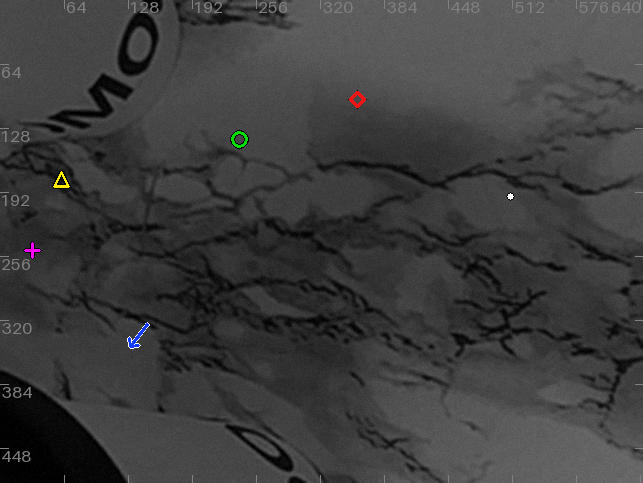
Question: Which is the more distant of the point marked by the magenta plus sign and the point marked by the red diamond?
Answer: That would be the point marked by the magenta plus sign.

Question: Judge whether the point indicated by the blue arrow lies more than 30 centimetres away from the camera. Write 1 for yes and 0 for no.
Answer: 0

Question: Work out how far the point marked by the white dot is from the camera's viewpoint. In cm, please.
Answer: Around 19 centimetres.

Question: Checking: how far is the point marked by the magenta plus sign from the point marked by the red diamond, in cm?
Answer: Just about 12 centimetres.

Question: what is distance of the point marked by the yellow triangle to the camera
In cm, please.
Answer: Looks like 25 centimetres.

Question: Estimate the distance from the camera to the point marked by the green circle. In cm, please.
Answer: Approximately 23 centimetres.

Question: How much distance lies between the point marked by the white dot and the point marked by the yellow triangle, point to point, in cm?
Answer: Estimated: 15 centimetres.

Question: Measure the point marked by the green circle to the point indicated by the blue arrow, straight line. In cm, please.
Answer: Best guess: 7 centimetres.

